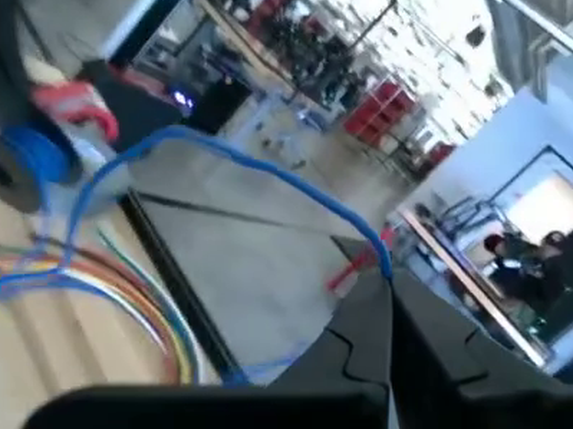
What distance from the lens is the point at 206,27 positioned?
368.9 cm

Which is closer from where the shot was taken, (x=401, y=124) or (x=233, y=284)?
(x=233, y=284)

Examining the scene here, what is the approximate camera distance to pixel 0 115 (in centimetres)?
30.7

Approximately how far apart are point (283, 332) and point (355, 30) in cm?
305.9

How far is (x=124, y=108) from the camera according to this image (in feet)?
8.017

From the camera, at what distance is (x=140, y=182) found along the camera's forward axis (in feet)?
8.593

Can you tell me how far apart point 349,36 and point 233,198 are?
6.865 ft

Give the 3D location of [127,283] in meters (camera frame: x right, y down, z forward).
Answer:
(-0.187, 0.082, 0.579)

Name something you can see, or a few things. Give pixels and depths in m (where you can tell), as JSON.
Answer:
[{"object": "spool", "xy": [30, 154], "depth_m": 0.306}, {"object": "cord", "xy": [250, 162]}]

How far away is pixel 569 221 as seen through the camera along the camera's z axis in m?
3.625

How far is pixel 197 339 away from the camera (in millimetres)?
593

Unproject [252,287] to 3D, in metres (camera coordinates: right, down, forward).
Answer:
(-0.181, 0.404, 2.612)

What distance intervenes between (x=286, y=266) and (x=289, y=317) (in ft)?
1.732

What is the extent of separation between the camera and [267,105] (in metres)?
3.738

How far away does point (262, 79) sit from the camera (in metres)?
3.635

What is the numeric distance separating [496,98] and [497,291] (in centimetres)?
224.0

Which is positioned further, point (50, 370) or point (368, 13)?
point (368, 13)

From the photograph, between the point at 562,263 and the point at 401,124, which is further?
the point at 401,124
